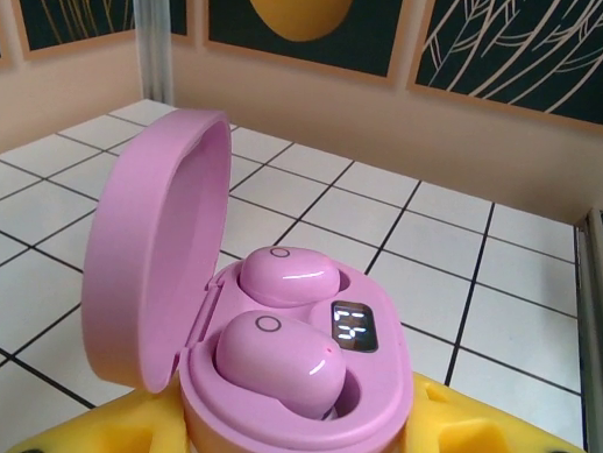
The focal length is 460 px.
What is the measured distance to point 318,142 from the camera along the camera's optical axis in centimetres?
76.9

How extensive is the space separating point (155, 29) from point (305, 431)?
0.838m

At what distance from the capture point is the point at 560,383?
1.244ft

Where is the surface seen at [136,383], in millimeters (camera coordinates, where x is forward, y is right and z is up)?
(61, -22, -21)

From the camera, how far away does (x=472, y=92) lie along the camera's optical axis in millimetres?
642

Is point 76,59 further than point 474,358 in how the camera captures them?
Yes

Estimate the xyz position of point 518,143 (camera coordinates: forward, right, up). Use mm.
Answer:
(647, 299, 114)

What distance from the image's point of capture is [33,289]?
0.395 meters

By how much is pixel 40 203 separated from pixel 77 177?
67 mm

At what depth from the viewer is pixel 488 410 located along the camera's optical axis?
0.239 feet

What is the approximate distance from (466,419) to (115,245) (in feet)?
0.186

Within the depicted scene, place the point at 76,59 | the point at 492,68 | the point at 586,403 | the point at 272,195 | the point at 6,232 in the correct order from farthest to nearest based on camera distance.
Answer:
the point at 76,59 → the point at 492,68 → the point at 272,195 → the point at 6,232 → the point at 586,403

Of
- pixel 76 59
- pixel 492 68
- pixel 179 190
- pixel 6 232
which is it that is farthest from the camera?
pixel 76 59

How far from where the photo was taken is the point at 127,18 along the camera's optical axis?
74.3 centimetres

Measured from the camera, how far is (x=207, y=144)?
0.094m

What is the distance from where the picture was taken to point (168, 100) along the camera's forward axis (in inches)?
32.48

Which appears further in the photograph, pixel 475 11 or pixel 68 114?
pixel 68 114

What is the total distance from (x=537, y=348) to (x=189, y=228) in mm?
401

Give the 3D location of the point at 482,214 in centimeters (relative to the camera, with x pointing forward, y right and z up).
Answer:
(59.6, 23.0, 1.5)

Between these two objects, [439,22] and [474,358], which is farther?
[439,22]

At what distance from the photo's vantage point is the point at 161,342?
0.076 meters

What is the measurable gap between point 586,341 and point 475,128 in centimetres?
34.0

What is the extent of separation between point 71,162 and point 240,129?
261mm
